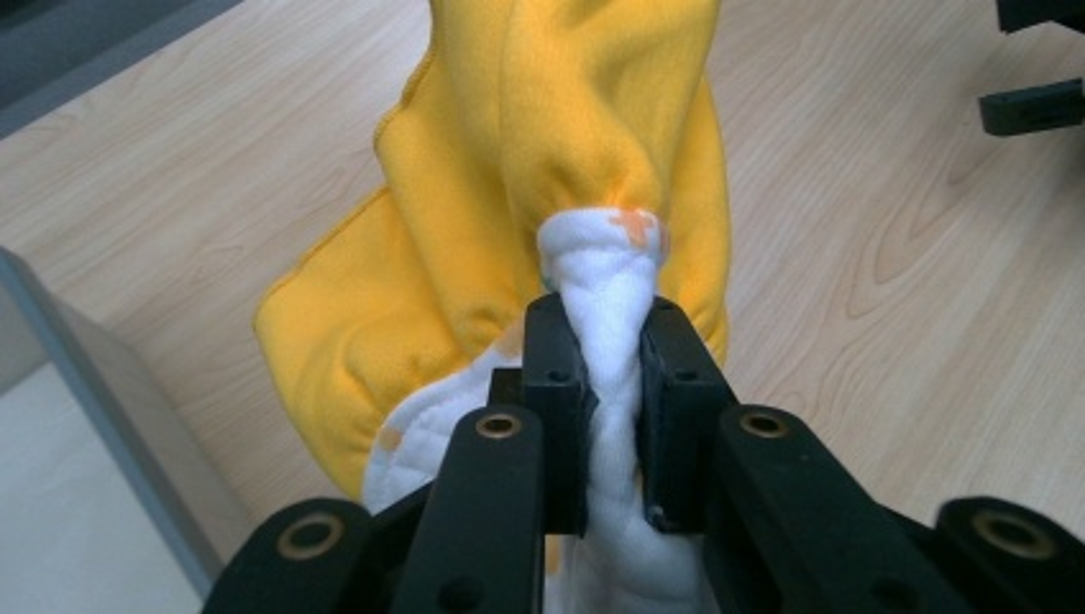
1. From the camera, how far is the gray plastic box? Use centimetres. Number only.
25.2
